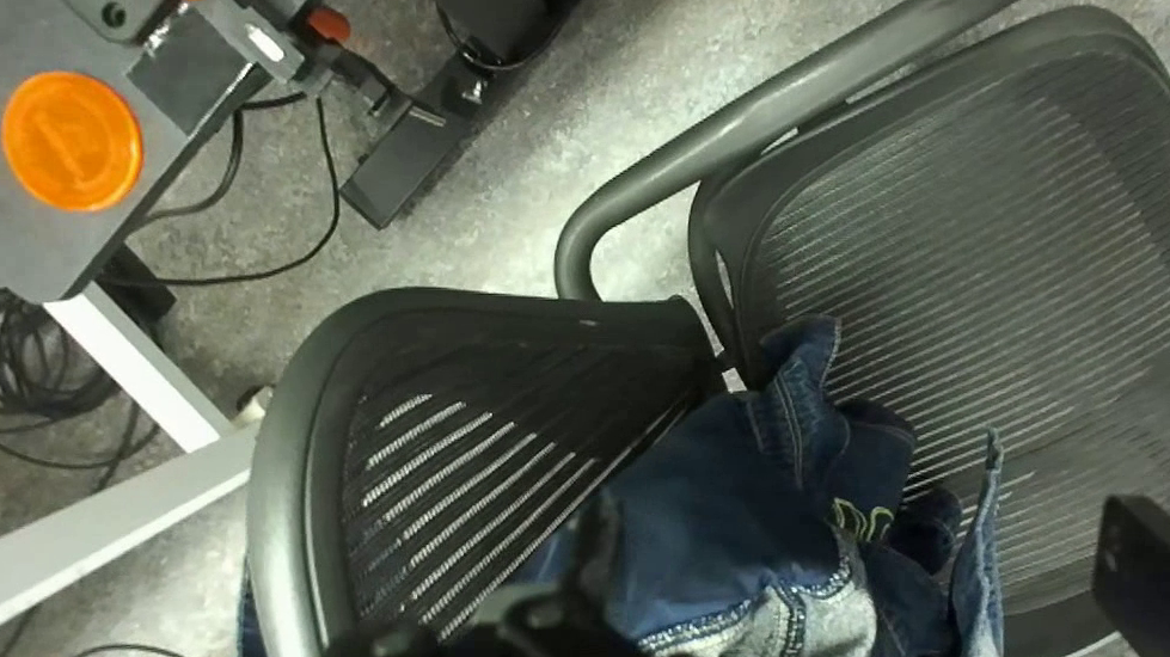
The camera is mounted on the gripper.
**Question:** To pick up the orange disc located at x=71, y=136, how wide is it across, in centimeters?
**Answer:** Roughly 7.2 centimeters.

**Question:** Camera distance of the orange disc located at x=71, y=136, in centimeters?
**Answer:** That's 44.7 centimeters.

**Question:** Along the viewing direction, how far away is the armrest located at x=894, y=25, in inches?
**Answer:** Somewhere near 19.7 inches.

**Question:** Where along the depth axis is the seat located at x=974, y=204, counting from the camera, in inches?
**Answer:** The depth is 30.5 inches.

